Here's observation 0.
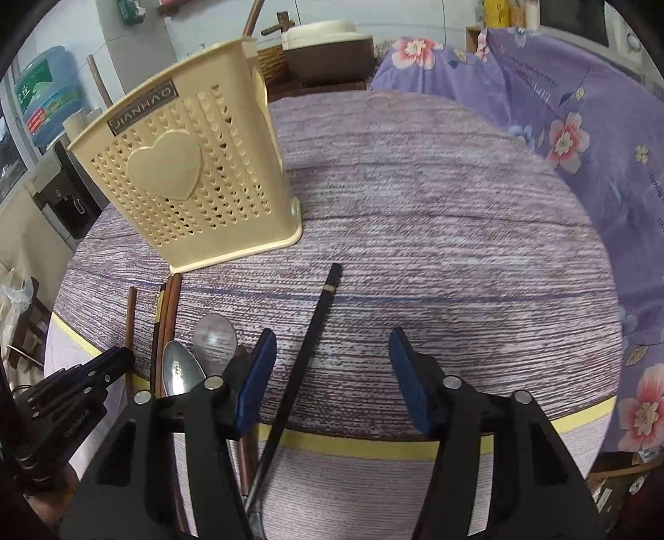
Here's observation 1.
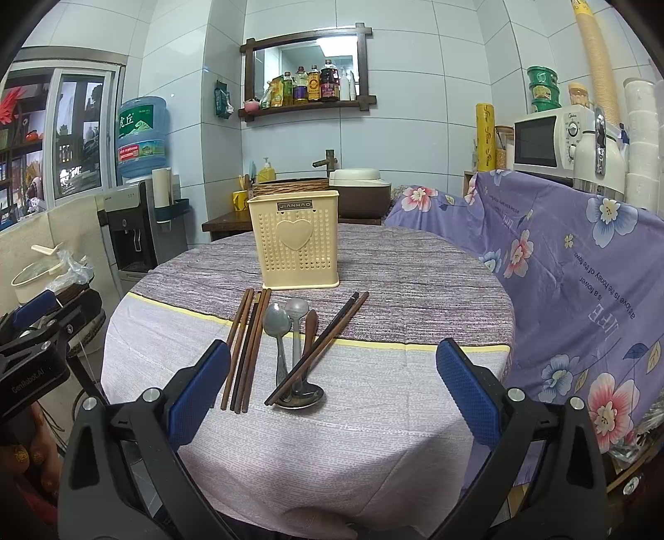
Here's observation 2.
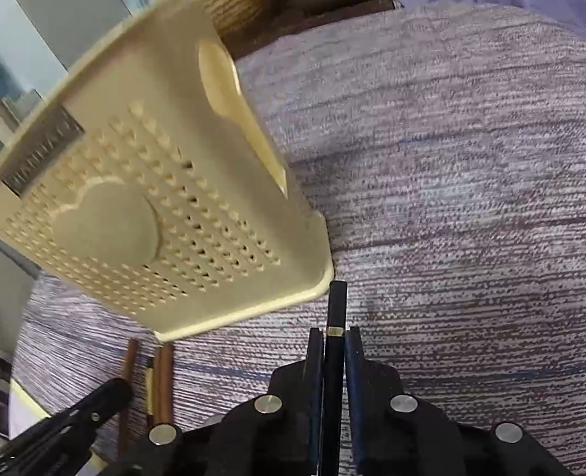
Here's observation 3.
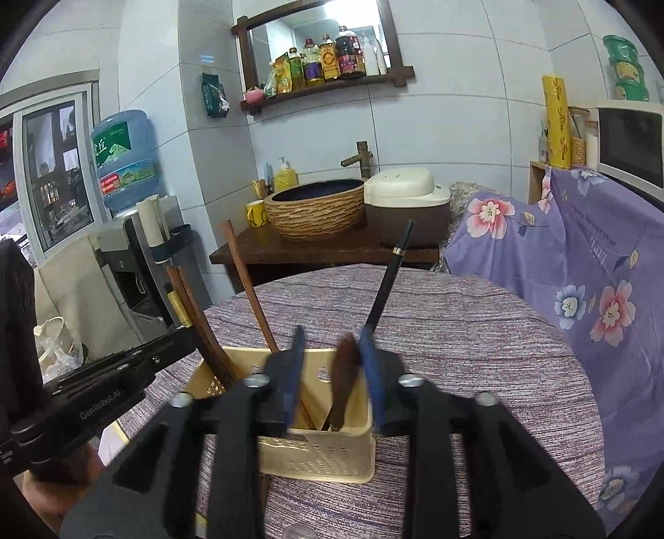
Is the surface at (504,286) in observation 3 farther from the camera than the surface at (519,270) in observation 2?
Yes
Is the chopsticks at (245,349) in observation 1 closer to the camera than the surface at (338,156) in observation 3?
Yes
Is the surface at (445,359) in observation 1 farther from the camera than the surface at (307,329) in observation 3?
No
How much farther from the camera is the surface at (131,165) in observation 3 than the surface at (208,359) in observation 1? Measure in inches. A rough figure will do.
23 inches
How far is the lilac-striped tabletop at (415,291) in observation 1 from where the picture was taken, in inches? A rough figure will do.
16 inches
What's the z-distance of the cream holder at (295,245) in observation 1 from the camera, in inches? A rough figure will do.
16 inches
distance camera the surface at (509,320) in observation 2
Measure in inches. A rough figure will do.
5 inches
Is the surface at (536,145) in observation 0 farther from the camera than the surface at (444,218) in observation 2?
Yes
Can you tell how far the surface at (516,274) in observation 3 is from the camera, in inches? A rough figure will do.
21 inches
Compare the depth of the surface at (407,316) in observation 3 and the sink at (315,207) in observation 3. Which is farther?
The sink at (315,207) in observation 3
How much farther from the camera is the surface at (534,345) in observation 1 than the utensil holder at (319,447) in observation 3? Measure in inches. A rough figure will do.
14 inches
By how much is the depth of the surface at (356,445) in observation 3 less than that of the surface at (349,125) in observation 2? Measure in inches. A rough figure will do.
5 inches
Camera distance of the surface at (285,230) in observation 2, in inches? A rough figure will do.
6 inches
